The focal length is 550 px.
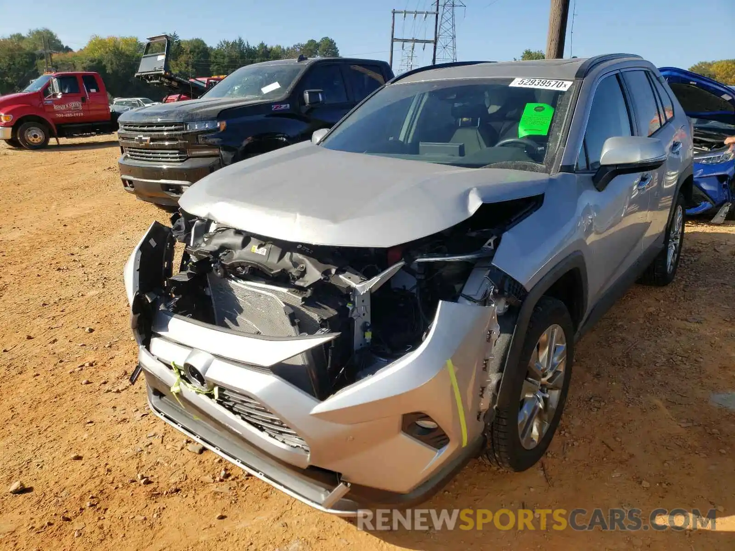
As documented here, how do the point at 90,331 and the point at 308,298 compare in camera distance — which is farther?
the point at 90,331

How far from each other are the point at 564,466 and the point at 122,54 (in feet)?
235

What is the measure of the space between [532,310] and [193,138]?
5177 mm

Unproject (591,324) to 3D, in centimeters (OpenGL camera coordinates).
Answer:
(133, -29, -325)

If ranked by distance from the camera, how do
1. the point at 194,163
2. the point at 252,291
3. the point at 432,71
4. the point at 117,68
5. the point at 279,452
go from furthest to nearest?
the point at 117,68, the point at 194,163, the point at 432,71, the point at 252,291, the point at 279,452

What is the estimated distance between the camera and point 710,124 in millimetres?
7516

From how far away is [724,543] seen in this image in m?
2.29

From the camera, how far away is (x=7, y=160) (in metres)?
14.2

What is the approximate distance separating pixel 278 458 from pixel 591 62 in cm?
290

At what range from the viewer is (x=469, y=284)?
217 centimetres

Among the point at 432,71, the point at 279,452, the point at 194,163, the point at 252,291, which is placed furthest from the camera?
the point at 194,163

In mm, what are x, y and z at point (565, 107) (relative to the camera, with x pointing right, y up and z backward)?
(1085, 924, -2992)

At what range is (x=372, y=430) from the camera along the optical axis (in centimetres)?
192

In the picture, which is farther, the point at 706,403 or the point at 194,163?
the point at 194,163

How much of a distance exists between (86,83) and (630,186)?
57.8ft

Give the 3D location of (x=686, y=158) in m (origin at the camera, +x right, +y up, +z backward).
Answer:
(2.66, 0.98, -4.55)

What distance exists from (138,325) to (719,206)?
7342mm

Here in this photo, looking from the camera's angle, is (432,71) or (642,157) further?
(432,71)

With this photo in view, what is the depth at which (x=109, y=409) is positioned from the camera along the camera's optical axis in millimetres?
3305

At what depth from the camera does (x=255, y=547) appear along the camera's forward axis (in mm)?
2342

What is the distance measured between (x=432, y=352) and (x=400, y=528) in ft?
3.40

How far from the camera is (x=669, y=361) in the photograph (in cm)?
374

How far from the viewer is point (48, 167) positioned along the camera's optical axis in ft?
42.2
